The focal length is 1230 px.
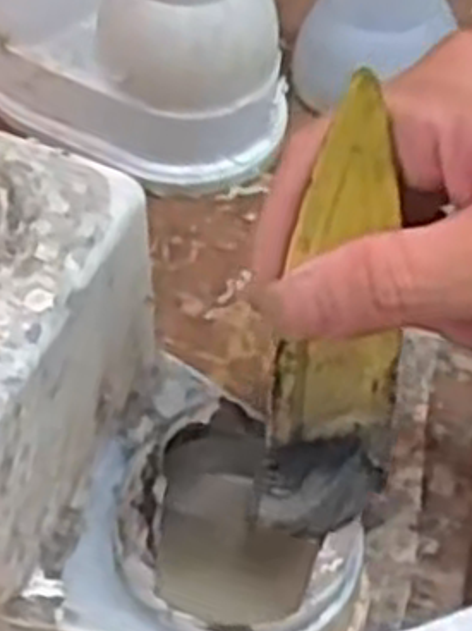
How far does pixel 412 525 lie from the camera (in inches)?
15.70

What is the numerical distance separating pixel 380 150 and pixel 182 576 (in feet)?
0.47

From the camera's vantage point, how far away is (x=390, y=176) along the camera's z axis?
288mm

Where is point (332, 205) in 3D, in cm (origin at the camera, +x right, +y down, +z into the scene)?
(2.3, -2.6, 29.2)

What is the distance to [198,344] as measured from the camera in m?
0.44

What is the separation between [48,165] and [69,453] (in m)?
0.08

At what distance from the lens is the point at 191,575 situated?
0.36 m

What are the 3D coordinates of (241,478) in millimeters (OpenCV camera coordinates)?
(1, 49, 374)

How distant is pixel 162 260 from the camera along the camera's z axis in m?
0.47

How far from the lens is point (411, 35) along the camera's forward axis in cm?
49.7

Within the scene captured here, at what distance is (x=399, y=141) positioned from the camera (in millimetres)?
282

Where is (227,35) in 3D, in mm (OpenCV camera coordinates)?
(-3, -103, 449)

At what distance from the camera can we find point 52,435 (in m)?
0.32

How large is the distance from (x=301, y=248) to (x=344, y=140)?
0.03 metres

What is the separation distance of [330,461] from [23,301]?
3.67 inches

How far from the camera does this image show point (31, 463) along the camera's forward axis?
1.024 ft
